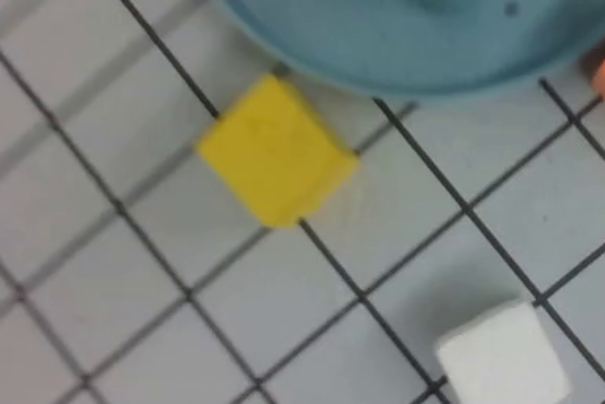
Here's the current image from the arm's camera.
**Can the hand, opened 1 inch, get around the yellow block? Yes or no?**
No.

